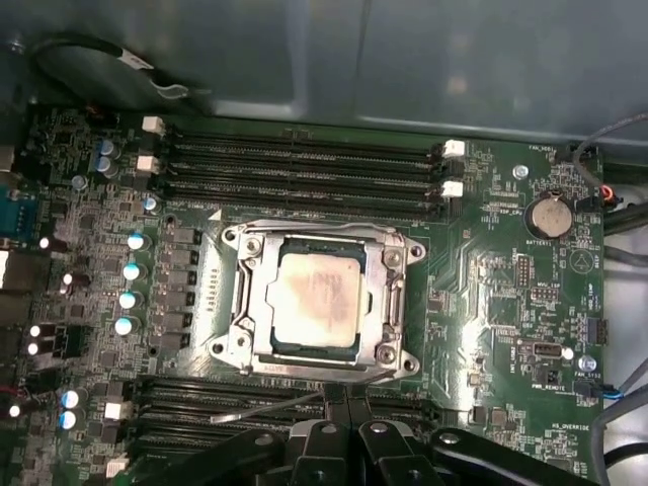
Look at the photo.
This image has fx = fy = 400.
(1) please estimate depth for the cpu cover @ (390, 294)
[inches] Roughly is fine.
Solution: approximately 8 in
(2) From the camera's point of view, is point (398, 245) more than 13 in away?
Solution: no
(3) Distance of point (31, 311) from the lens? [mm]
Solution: approximately 198 mm
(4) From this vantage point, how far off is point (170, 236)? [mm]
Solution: approximately 202 mm
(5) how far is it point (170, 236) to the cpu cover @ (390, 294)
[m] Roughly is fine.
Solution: approximately 0.11 m
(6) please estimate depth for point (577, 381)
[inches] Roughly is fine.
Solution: approximately 8 in
